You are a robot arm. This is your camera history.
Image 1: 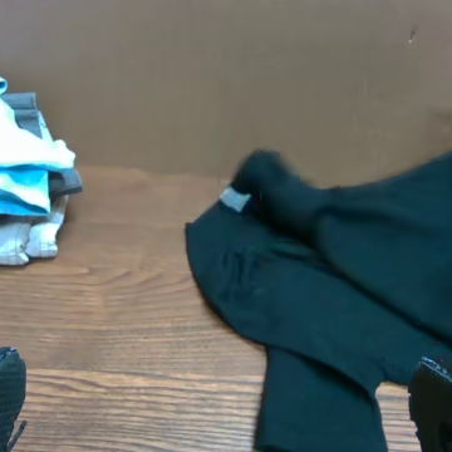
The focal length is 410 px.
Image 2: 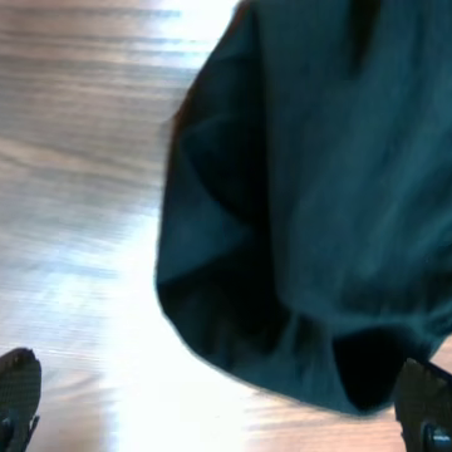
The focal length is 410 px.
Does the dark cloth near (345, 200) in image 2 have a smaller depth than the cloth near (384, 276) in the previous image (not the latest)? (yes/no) Yes.
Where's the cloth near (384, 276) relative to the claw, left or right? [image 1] right
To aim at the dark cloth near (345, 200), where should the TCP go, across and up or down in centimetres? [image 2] 5.0 to the right / 1.0 up
